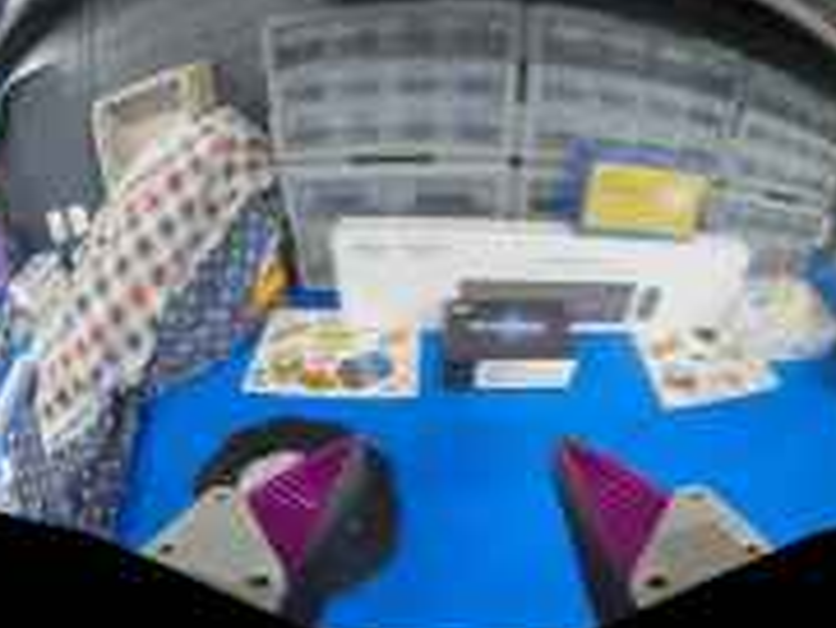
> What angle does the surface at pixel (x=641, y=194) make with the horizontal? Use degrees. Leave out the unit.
89
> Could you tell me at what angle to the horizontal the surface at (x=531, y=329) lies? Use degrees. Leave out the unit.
3
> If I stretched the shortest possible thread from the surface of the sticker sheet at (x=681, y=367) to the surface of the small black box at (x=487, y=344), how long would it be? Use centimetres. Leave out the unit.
11.1
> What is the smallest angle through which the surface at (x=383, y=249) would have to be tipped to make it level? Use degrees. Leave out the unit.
85
